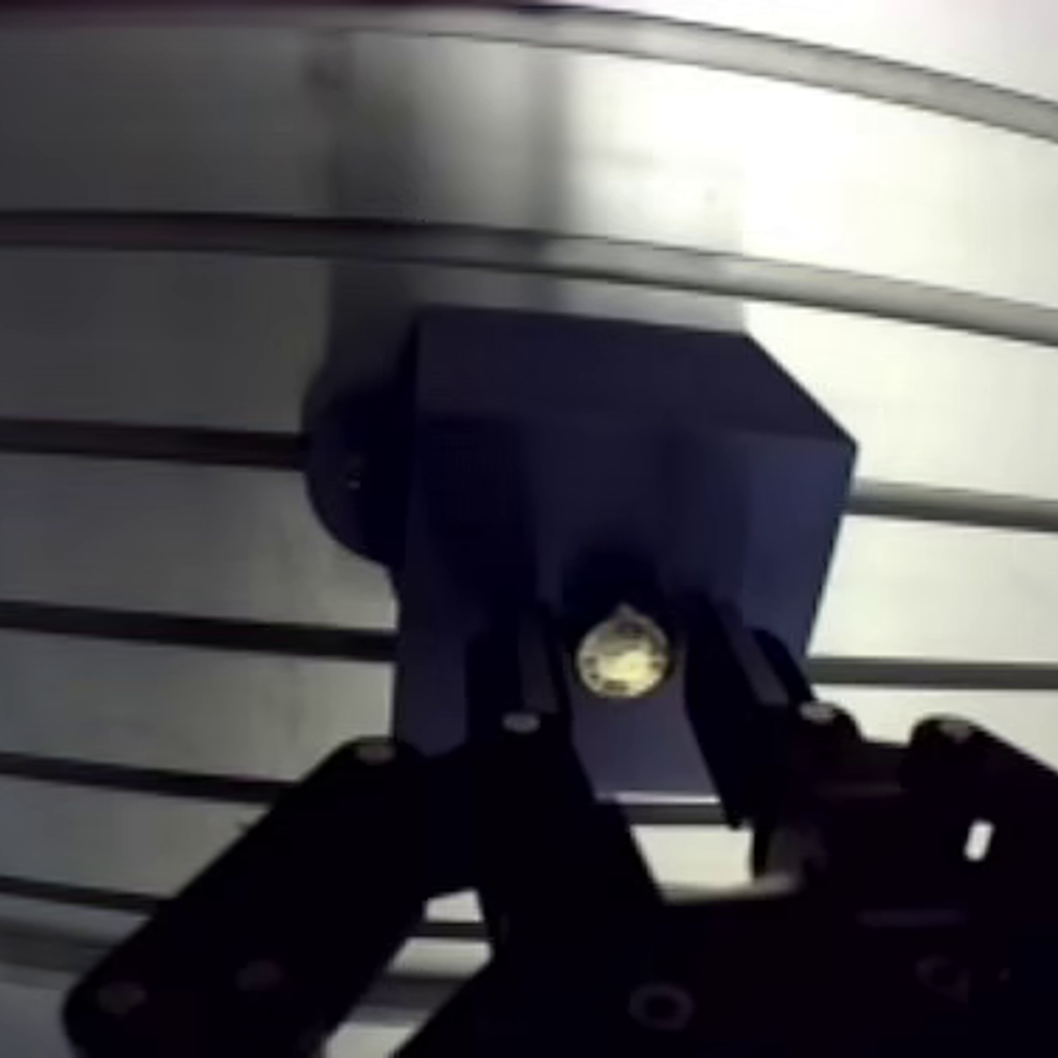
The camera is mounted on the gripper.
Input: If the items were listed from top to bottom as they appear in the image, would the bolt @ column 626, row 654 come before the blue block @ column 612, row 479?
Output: no
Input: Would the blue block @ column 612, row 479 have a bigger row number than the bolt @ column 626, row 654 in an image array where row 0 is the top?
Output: no
